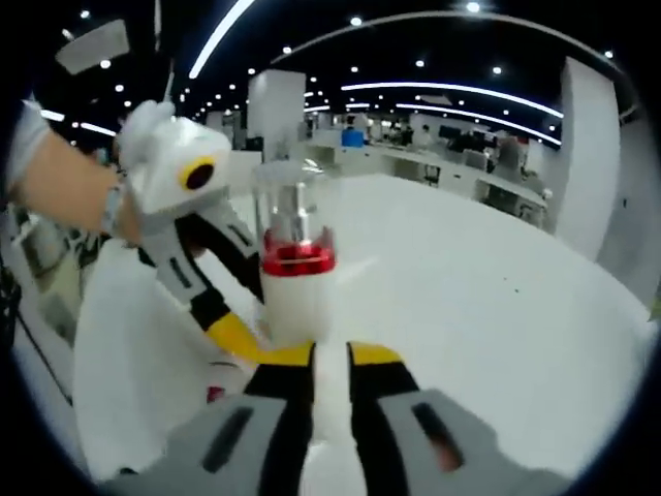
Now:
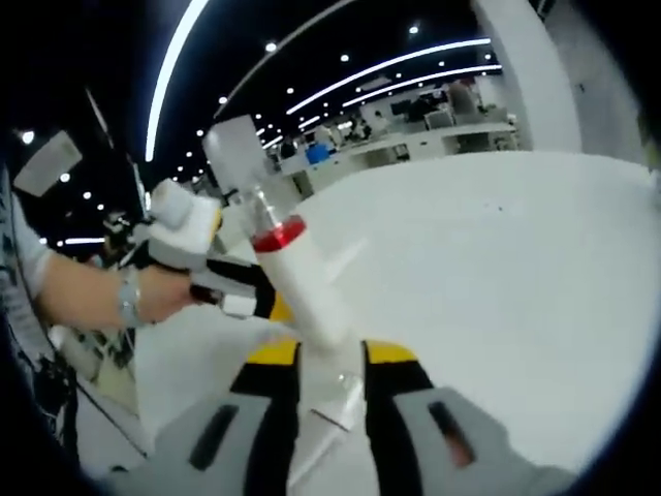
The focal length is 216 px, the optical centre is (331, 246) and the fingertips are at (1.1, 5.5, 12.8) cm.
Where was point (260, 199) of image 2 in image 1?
[297, 194]
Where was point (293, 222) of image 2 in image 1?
[325, 239]
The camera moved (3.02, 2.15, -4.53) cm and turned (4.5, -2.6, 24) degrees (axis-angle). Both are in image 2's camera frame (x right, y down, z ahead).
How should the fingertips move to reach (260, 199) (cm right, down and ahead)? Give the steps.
In image 1: (297, 194)
Lens distortion: too large to triangulate
Depth by eye ≈ 14.9 cm
Right of the camera ≈ -5.2 cm
Down from the camera ≈ -3.4 cm
From the fingertips = (right, down, depth) - fingertips = (-5.2, -3.4, 14.9) - (1.1, 5.5, 12.8) = (-6.3, -8.9, 2.1) cm
Is that point where the fingertips would close? no
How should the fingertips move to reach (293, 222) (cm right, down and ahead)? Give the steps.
In image 1: (325, 239)
Lens distortion: small
Corrected for the turn = (325, 239) rotated by (-4.5, 2.6, -24) degrees = (336, 257)
Parallax in x = 336 - 293 = 43 px
Pixels from centre = 336 - 331 = 5 px
Depth = (focal length × move right - pixels from centre × move ahead) / parallax = (216 × 3.02 - 5 × (-4.53)) / 43 = (652.32 - (-22.65)) / 43 = 674.97 / 43 = 15.7 cm
Right of the camera = (x - centre x) × depth / focal length = (293 - 331) × 15.7 / 216 = -2.8 cm
Down from the camera = (y - centre y) × depth / focal length = (222 - 246) × 15.7 / 216 = -1.7 cm
From the fingertips = (right, down, depth) - fingertips = (-2.8, -1.7, 15.7) - (1.1, 5.5, 12.8) = (-3.9, -7.2, 2.9) cm
Is that point where the fingertips would close? no
